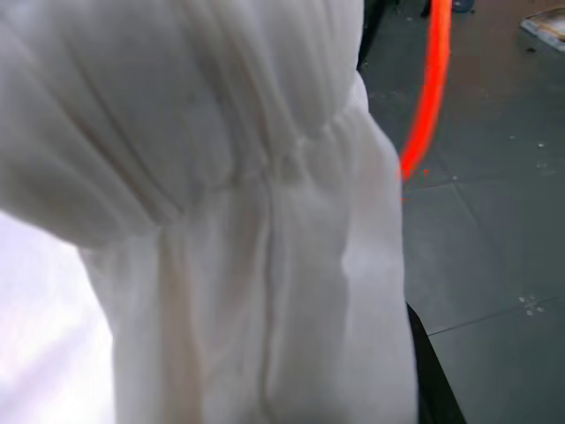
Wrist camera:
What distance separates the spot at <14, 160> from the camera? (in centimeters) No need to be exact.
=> 11 centimeters.
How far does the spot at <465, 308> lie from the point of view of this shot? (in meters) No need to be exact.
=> 0.96 meters.
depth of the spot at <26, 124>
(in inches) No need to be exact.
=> 4 inches.
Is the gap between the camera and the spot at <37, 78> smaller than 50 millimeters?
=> No.
